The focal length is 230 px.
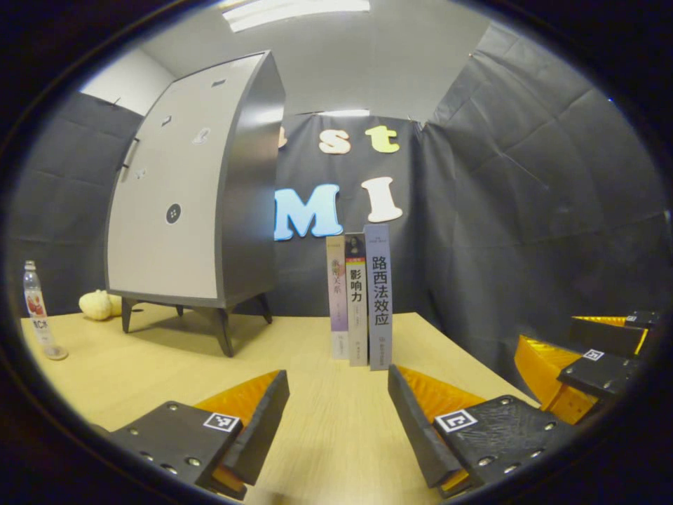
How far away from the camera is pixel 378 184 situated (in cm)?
106.0

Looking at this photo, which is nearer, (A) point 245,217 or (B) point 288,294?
(A) point 245,217

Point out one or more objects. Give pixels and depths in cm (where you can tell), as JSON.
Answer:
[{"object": "grey cabinet", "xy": [180, 196], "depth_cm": 37.9}, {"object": "clear bottle", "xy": [35, 305]}, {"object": "small round coaster", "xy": [55, 352]}, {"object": "wooden table", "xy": [320, 435]}]

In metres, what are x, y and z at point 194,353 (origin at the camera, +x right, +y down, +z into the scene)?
(-0.301, 0.244, 0.360)

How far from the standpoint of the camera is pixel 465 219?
2.659 feet

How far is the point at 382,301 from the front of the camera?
34.9 cm

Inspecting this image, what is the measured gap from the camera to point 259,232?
21.23 inches

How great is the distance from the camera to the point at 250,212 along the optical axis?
488 millimetres

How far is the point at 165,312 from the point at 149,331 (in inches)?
9.47

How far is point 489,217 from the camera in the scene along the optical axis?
2.221ft

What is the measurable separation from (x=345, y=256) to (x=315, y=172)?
2.764 ft

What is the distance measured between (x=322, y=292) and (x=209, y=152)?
0.806 metres

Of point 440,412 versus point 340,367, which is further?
point 340,367

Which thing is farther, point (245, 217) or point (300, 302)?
point (300, 302)

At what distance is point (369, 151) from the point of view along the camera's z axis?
1.090m

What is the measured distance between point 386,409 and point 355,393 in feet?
0.207

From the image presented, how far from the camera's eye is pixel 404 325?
56.0 centimetres

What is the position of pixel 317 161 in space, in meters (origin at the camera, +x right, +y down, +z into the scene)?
(-0.098, -0.534, 1.071)
